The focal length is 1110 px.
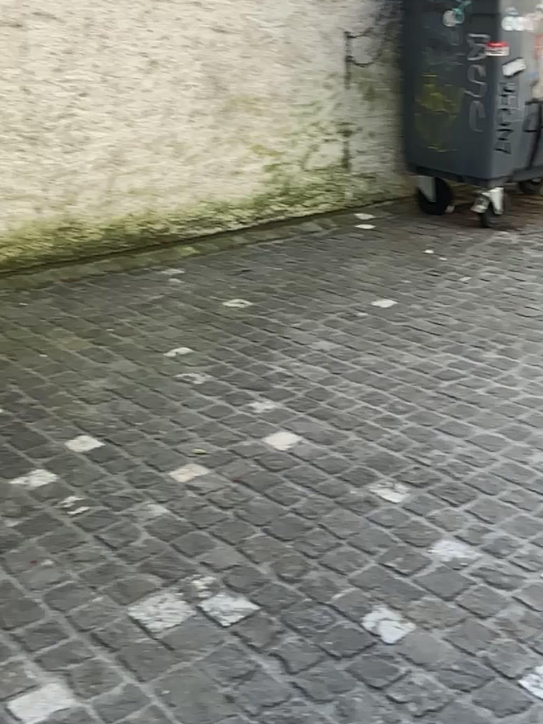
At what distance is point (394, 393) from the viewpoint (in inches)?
135

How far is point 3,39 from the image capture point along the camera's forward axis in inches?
176

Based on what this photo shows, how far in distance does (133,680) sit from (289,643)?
0.32m

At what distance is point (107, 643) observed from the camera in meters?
2.26

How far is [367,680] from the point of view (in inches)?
83.9

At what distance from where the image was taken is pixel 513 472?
9.59ft

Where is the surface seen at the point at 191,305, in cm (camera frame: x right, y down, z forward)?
(-31, -22, 431)

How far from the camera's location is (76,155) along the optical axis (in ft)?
15.6

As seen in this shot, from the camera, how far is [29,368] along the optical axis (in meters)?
3.69

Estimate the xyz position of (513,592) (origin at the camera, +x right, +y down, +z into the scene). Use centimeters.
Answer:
(52, 49, 239)

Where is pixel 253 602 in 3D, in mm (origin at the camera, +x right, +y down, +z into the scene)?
(-38, 510, 2385)

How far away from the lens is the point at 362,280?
461 cm

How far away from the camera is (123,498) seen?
9.31ft
